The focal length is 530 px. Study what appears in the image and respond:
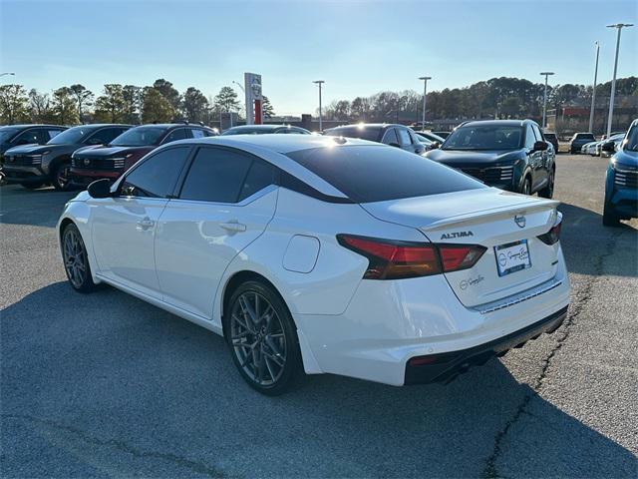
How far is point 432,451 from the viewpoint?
2.81 meters

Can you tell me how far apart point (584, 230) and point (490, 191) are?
5.82m

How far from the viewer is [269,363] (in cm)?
334

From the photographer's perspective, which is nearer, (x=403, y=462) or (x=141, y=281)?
(x=403, y=462)

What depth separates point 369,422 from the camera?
3098 mm

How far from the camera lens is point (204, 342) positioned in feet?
14.0

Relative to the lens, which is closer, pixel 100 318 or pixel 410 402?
pixel 410 402

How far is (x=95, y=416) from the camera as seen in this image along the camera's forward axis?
3.17 metres

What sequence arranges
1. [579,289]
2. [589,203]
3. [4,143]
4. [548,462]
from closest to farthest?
1. [548,462]
2. [579,289]
3. [589,203]
4. [4,143]

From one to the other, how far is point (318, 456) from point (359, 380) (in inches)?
35.5

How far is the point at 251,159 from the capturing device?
12.0 feet

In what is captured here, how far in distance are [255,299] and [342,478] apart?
3.91ft

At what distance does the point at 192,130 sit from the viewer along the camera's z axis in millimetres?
12977

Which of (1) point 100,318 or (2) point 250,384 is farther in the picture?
(1) point 100,318

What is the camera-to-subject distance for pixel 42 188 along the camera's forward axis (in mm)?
15711

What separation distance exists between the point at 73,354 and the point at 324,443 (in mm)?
2223

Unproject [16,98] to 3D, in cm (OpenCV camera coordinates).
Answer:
(-2632, -1227, 4644)

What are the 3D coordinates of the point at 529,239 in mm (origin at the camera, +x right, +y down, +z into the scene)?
(1253, 3, 3172)

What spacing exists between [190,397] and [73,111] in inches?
2060

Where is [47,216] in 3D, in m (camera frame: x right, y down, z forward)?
(-5.28, -0.46, 10.38)

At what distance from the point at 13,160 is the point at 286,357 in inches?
548

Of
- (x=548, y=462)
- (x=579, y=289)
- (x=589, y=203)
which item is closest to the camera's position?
(x=548, y=462)

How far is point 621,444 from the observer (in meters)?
2.84
